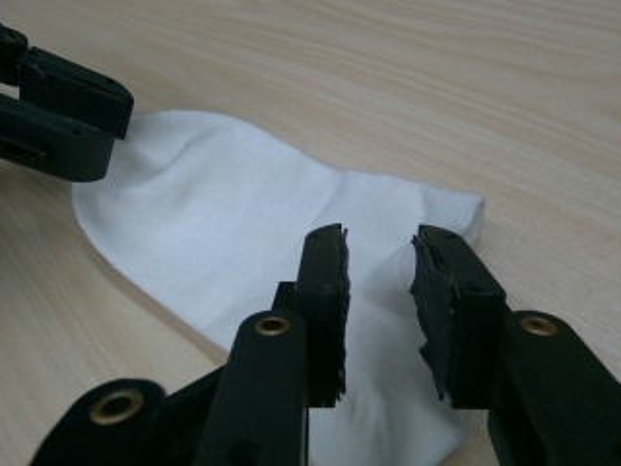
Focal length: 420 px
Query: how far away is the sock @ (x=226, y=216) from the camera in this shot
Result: 17.7 cm
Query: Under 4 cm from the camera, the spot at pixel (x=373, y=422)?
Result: No
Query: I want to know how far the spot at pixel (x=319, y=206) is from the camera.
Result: 16.7 cm
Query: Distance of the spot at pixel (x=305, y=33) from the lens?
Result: 23.9 cm
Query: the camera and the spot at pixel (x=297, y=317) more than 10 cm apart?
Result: No
